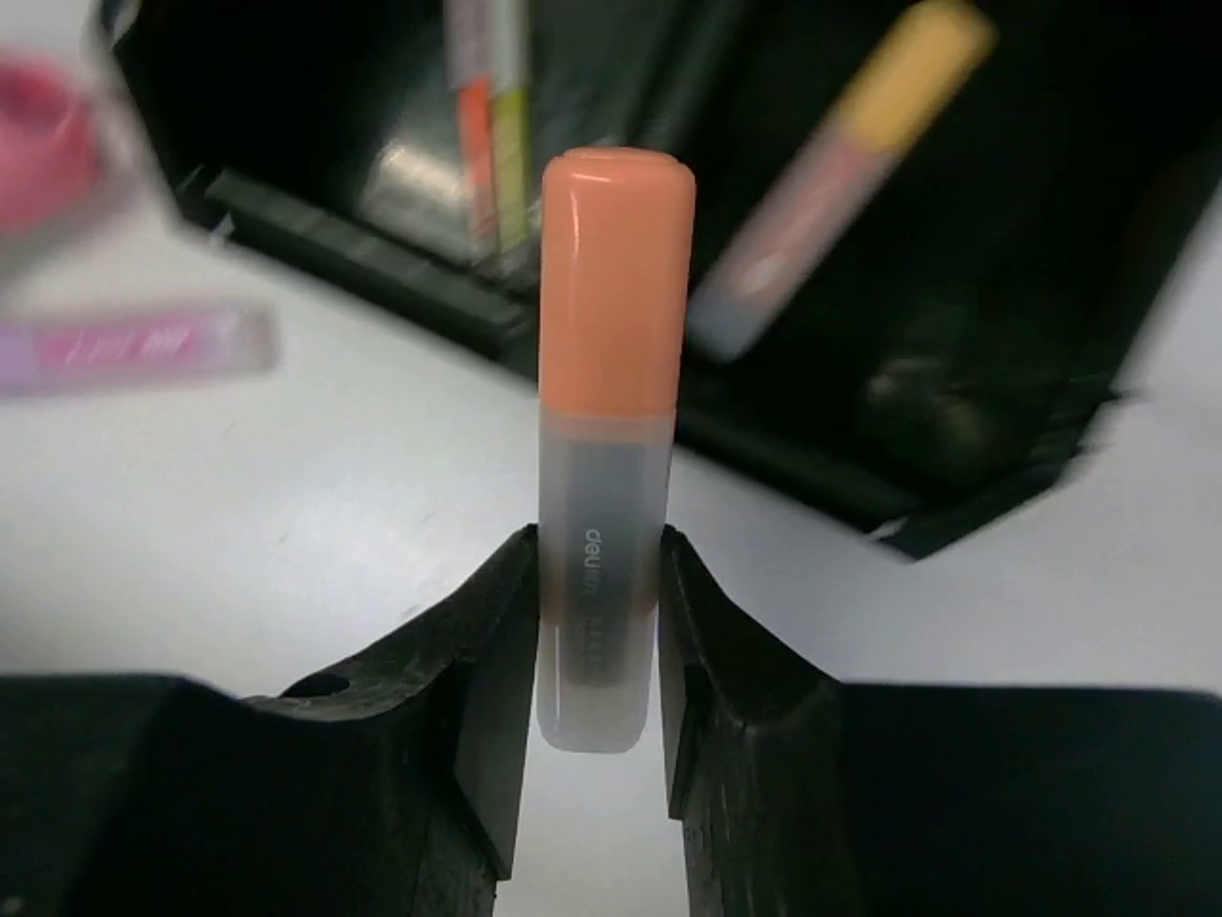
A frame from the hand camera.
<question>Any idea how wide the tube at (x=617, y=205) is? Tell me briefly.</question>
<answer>Best guess: 2.2 centimetres.</answer>
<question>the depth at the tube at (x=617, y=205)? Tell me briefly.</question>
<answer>Close to 11.1 centimetres.</answer>
